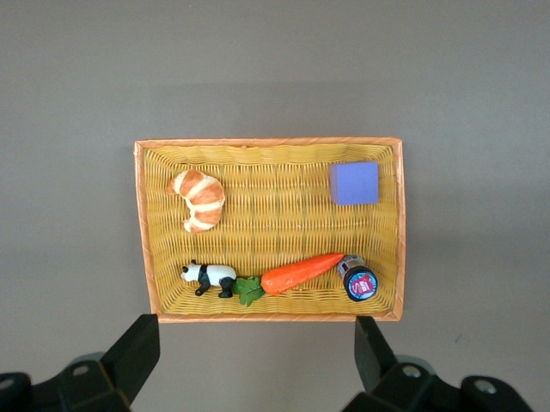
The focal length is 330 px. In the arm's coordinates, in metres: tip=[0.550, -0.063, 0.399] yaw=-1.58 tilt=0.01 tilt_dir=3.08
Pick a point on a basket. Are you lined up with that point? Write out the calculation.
Basket: pixel (281, 219)
Spot straight below the gripper: (272, 223)
Offset right in the image ≈ 0.016 m
Offset up in the image ≈ 0.007 m
Image right, in the arm's axes = (cos(yaw), sin(yaw)) = (cos(-1.58), sin(-1.58)) = (-0.009, -1.000)
Image up, in the arm's axes = (-sin(yaw), cos(yaw)) = (1.000, -0.009)
Move = offset right · image right + offset up · image up = 0.016 · (-0.009, -1.000) + 0.007 · (1.000, -0.009) = (0.007, -0.016) m
Target = tip + move = (0.550, -0.063) + (0.007, -0.016) = (0.557, -0.079) m
Distance to move = √(0.007² + (-0.016)²) = 0.017 m
Lined up (within 0.02 m)? 0.017 < 0.02, so yes
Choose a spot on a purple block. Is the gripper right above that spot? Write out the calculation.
Purple block: pixel (354, 180)
Spot straight below the gripper: (272, 223)
Offset right in the image ≈ 0.123 m
Offset up in the image ≈ 0.070 m
Image right, in the arm's axes = (cos(yaw), sin(yaw)) = (cos(-1.58), sin(-1.58)) = (-0.009, -1.000)
Image up, in the arm's axes = (-sin(yaw), cos(yaw)) = (1.000, -0.009)
Move = offset right · image right + offset up · image up = 0.123 · (-0.009, -1.000) + 0.070 · (1.000, -0.009) = (0.069, -0.124) m
Target = tip + move = (0.550, -0.063) + (0.069, -0.124) = (0.619, -0.187) m
Distance to move = √(0.069² + (-0.124)²) = 0.142 m
Lined up (within 0.02 m)? 0.142 ≥ 0.02, so no
